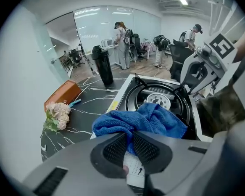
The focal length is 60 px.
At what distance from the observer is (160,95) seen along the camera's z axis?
0.172 m

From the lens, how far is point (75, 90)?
0.350 metres

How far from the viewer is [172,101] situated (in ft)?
0.498

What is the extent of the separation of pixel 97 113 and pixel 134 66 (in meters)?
2.292

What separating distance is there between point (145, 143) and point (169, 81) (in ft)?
0.804

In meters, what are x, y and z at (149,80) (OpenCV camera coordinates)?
(0.104, -0.066, 0.224)

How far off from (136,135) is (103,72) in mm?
341

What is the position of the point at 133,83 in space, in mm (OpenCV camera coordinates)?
(39, -53, 224)

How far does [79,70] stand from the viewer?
9.734 ft

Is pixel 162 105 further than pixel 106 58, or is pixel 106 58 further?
pixel 106 58

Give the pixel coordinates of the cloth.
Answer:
(139, 120)

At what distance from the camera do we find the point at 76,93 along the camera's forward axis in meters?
0.368

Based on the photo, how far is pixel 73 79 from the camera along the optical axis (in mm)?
2400

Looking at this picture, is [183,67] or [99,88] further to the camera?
[99,88]

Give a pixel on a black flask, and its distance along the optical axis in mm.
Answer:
(102, 65), 302 mm

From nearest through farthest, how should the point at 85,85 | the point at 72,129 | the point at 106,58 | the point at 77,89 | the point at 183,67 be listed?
the point at 183,67, the point at 72,129, the point at 106,58, the point at 77,89, the point at 85,85

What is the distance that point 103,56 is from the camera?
26.7 cm

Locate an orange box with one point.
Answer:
(61, 94)

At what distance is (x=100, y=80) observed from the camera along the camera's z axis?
1.443 feet

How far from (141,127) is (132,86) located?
146mm
